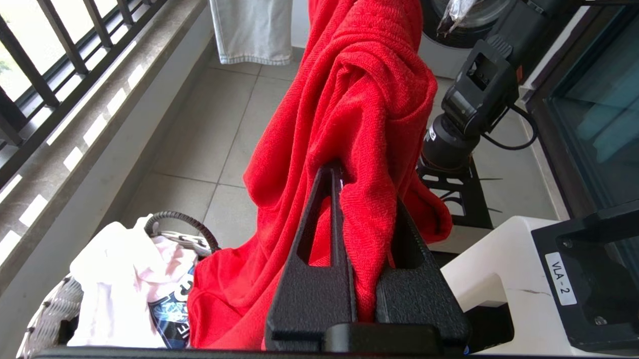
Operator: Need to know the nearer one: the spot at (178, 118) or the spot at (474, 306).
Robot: the spot at (474, 306)
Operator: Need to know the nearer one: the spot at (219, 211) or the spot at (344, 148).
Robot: the spot at (344, 148)
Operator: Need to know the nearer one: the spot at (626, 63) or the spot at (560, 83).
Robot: the spot at (626, 63)
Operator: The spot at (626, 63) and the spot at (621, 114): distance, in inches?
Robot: 7.1 inches
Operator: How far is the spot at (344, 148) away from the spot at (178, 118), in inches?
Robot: 49.2 inches
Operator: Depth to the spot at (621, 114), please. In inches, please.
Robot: 44.5 inches
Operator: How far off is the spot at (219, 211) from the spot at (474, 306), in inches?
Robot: 31.3 inches
